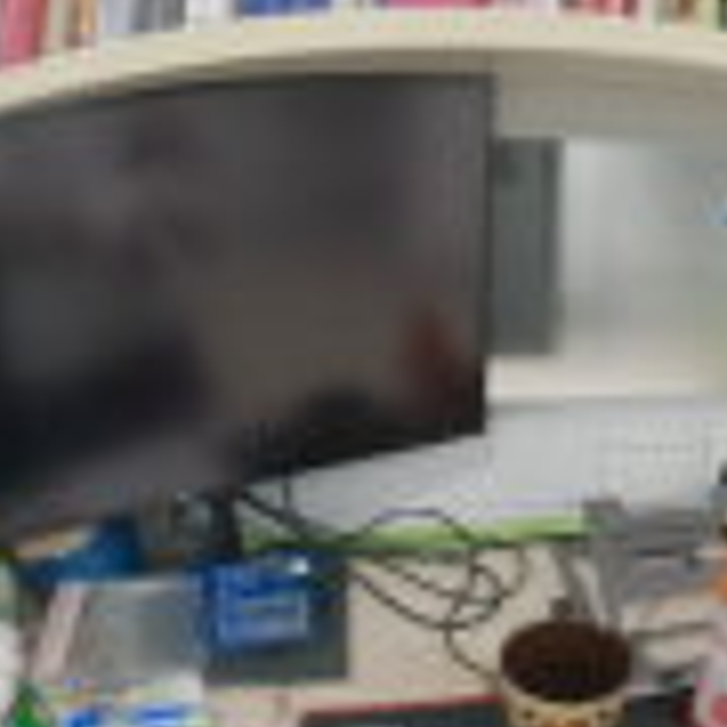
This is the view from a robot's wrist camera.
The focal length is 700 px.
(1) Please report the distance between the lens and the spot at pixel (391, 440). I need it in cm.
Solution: 62.4 cm
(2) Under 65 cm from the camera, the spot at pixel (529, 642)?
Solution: yes
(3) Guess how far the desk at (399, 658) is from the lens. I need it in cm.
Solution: 58.6 cm
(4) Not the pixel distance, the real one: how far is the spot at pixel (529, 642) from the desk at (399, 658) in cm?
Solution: 17.2 cm
